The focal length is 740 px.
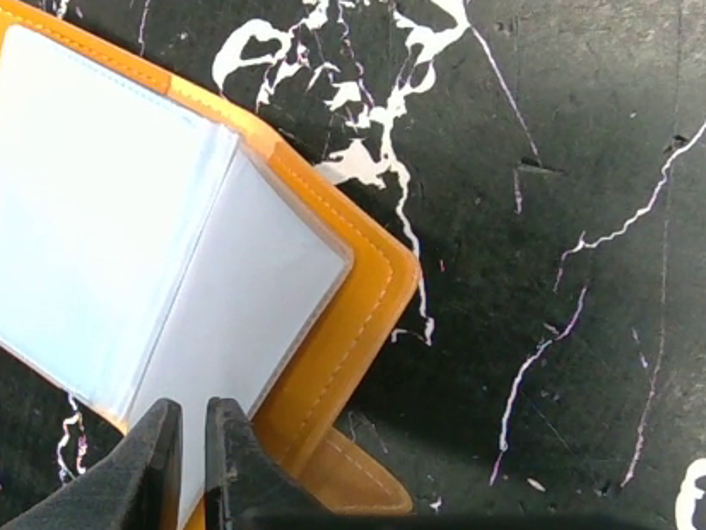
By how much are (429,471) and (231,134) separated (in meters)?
0.100

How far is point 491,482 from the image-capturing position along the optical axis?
0.625 ft

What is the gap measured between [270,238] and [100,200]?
0.051m

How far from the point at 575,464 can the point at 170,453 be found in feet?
0.347

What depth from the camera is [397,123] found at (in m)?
0.181

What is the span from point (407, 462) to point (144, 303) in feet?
0.272

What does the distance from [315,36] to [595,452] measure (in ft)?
0.388

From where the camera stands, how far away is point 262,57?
187 millimetres

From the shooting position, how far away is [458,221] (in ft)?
0.594

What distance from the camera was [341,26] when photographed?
18.1 centimetres

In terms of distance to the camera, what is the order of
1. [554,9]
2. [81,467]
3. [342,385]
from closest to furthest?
[554,9] → [342,385] → [81,467]

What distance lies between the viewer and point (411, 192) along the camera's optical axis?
18.3 cm

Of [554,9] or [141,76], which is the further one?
[141,76]

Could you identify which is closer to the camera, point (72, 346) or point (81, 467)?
point (72, 346)

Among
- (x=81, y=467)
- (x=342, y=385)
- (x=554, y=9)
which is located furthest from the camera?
(x=81, y=467)

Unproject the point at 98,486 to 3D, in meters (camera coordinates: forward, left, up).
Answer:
(0.091, 0.033, -0.029)

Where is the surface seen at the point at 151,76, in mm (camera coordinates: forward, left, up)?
(192, 53, 49)

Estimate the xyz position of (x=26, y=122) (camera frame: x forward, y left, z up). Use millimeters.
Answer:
(198, 91, 40)

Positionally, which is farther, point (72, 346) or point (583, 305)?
point (72, 346)

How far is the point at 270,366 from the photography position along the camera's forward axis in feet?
0.631

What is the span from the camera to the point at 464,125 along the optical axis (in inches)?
6.97

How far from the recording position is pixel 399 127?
0.594 feet

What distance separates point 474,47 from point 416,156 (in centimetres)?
2.6
